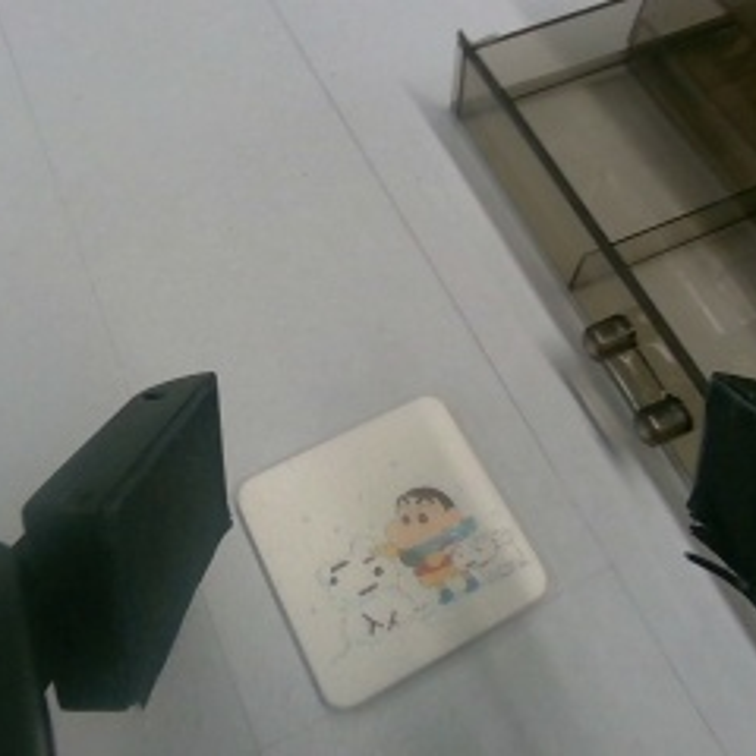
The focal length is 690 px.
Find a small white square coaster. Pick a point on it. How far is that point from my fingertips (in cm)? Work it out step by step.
Where the fingertips would meet: at (453, 417), depth ≈ 11.2 cm
Small white square coaster: at (401, 565), depth ≈ 16.0 cm
Forward = object depth - fingertip depth = 16.0 - 11.2 = 4.8 cm
Right of the fingertips ≈ -0.8 cm
Down from the fingertips ≈ 3.7 cm
Distance = √(forward² + right² + down²) = √(4.8² + (-0.8)² + 3.7²) = 6.1 cm
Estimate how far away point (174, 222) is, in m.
0.204
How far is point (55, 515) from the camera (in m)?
0.065
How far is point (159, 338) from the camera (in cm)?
18.8
